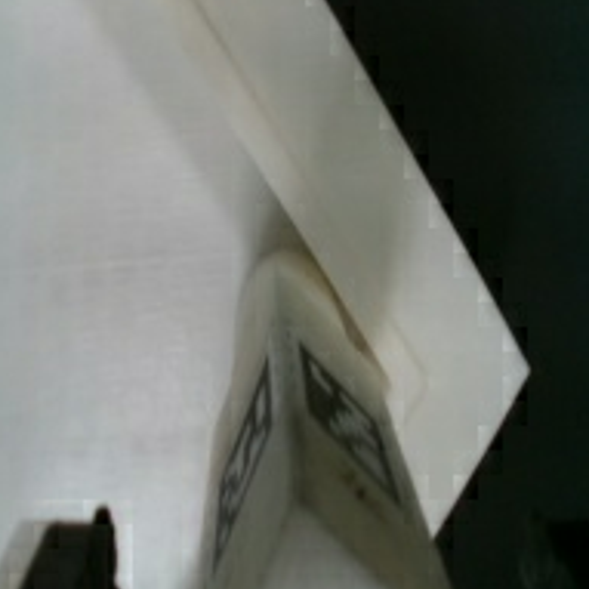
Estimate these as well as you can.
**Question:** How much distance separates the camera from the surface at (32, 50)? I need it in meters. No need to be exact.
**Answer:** Estimated at 0.14 m.

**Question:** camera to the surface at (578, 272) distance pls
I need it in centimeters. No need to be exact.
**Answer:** 16 cm.

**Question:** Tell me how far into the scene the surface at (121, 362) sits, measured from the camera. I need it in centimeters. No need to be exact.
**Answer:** It's about 15 cm away.

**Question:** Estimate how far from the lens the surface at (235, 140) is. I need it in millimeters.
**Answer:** It's 143 mm away.

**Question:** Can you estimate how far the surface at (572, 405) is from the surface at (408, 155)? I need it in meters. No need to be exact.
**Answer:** The distance is about 0.09 m.

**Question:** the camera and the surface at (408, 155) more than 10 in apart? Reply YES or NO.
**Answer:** NO.

